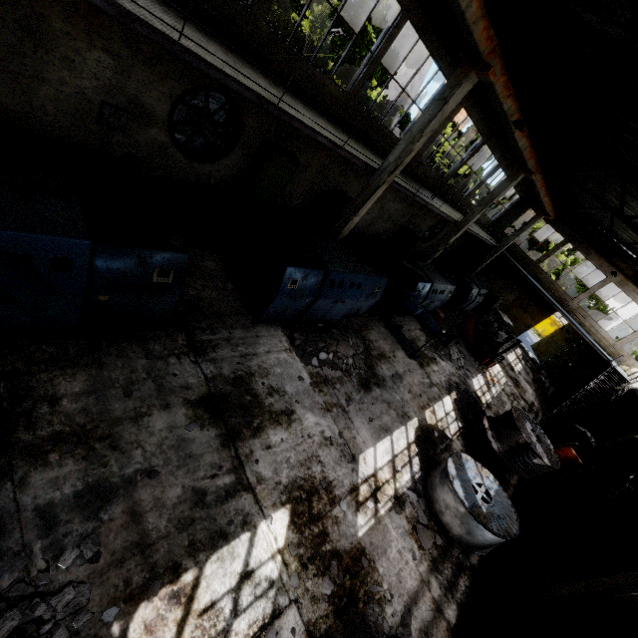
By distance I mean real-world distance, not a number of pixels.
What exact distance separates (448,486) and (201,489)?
578cm

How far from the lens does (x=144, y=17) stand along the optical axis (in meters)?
5.13

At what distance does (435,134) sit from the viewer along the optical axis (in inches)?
576

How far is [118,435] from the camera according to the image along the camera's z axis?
16.0 feet

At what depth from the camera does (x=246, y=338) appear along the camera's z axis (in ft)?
25.7

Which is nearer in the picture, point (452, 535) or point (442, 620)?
point (442, 620)

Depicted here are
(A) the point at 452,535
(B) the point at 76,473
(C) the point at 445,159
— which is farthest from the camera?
(C) the point at 445,159

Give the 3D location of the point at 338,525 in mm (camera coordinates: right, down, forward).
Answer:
(375, 3989, 6152)

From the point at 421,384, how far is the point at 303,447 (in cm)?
649

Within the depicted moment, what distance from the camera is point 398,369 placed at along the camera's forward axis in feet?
37.7

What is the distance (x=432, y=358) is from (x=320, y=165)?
9.30 metres

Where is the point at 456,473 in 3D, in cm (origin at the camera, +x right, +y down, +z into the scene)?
(343, 385, 798)

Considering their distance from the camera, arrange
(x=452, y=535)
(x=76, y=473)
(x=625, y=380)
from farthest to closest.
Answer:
(x=625, y=380) > (x=452, y=535) > (x=76, y=473)

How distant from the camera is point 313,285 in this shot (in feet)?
28.6

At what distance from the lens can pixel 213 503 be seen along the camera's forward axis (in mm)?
5070

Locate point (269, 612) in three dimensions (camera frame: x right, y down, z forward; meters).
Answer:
(-0.71, 4.25, 4.62)

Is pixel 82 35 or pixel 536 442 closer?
pixel 82 35

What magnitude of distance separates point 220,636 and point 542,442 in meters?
10.9

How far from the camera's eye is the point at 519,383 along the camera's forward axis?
19.7 meters

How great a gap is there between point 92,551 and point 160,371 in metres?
2.78

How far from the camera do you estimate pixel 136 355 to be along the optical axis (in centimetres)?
584

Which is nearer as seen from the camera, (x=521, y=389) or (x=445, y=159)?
(x=521, y=389)

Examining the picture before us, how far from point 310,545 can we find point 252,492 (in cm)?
138
